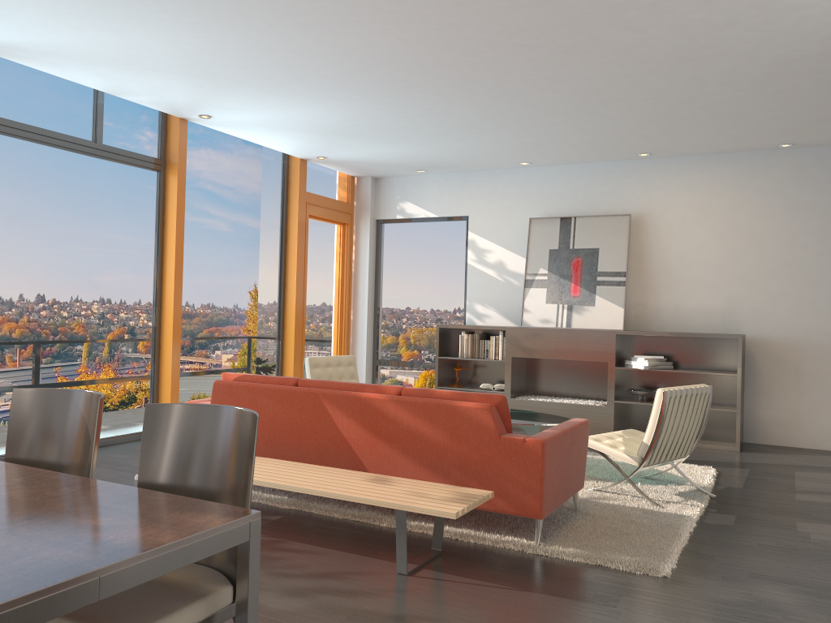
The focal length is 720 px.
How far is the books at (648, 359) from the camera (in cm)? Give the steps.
Opposite edges: (630, 359), (665, 359)
Physical span ≈ 37.4 cm
Span in the image = 665 - 630 = 35 px
Distance from the camera = focal length × physical span / span in the image = 720 × 37.4 / 35 = 769.4 cm
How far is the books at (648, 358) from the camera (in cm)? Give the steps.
Opposite edges: (631, 358), (666, 358)
Physical span ≈ 38.0 cm
Span in the image = 666 - 631 = 35 px
Distance from the camera = focal length × physical span / span in the image = 720 × 38.0 / 35 = 781.7 cm
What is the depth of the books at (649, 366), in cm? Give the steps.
Opposite edges: (624, 365), (673, 366)
Physical span ≈ 53.1 cm
Span in the image = √((673 - 624)² + (366 - 365)²) = 49 px
Distance from the camera = focal length × physical span / span in the image = 720 × 53.1 / 49 = 780.2 cm
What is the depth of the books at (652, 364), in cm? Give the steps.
Opposite edges: (624, 364), (673, 365)
Physical span ≈ 52.4 cm
Span in the image = √((673 - 624)² + (365 - 364)²) = 49 px
Distance from the camera = focal length × physical span / span in the image = 720 × 52.4 / 49 = 770.0 cm
